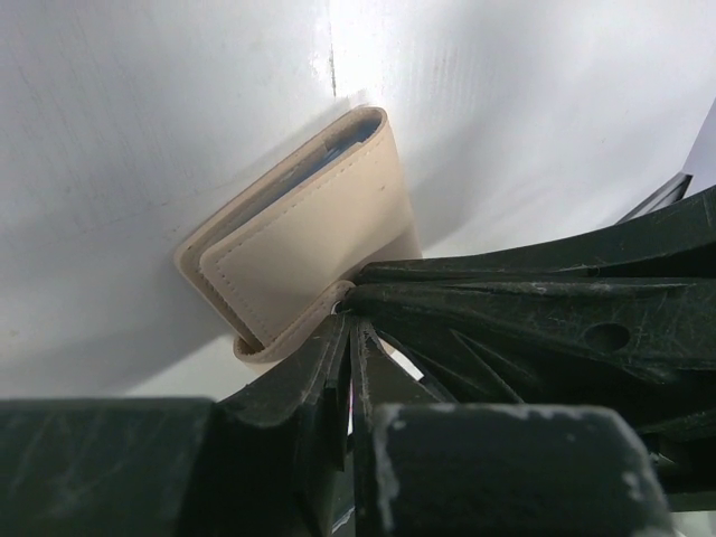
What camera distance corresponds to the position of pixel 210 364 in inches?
5.96

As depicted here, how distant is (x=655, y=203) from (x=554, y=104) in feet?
1.17

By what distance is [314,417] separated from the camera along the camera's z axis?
0.07 m

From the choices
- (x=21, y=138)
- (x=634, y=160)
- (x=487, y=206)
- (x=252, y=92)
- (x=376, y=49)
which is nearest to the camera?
(x=21, y=138)

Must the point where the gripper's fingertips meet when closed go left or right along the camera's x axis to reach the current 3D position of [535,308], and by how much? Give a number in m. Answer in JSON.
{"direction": "right", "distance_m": 0.052}

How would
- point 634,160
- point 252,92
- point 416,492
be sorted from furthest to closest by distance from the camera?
point 634,160, point 252,92, point 416,492

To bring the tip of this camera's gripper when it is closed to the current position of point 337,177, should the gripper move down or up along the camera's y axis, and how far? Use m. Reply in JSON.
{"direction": "up", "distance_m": 0.044}

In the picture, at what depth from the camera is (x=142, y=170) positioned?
106 mm

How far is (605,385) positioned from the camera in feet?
0.40

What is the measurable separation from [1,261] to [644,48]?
0.35 metres

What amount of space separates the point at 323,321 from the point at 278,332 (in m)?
0.03

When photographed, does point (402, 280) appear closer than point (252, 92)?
No

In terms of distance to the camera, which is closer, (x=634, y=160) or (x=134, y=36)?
(x=134, y=36)

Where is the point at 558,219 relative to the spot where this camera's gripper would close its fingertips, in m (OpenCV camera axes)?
(0.146, -0.054, 0.164)

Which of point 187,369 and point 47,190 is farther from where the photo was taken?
point 187,369

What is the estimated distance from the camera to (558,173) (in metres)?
0.28

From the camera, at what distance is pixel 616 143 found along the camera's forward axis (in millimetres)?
323

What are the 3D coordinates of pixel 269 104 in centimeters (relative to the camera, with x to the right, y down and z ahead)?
(-2.6, -4.7, 12.1)

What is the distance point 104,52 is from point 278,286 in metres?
0.07

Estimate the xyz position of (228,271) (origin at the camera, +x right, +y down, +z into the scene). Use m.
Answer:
(-0.037, 0.000, 0.122)

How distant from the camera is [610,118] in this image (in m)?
0.29

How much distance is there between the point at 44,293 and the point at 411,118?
12.7 centimetres

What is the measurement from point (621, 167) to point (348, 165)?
12.52 inches

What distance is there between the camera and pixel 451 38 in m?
0.16

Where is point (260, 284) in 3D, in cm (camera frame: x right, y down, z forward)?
(-3.1, 0.4, 13.1)

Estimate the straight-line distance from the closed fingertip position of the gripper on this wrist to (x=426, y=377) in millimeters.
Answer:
34

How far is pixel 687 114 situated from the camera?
417mm
